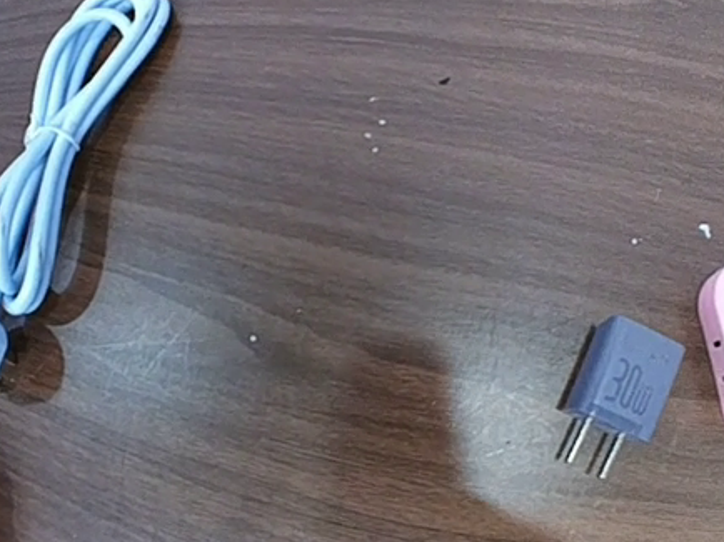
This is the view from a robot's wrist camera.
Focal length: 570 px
Q1. Is the spot at (416,447) in front of the spot at (221,212), as seen from the camera? (Y/N)
A1. Y

Q2. Answer this for the image: the spot at (497,35) closer to the camera than the spot at (504,367)? (Y/N)
A2. N

Q3. From the viewpoint of this shot, is the spot at (501,517) under 0.1 m away? (Y/N)
A3. N

Q4. I want to know how far the spot at (509,362) is from the camera. Round it.
A4. approx. 0.19 m

Q5. Need depth of the spot at (247,376) from the camera. Round it.
A5. approx. 0.21 m

Q6. How far is the spot at (501,517) located from the spot at (504,367)? Round it.
A6. approx. 0.05 m

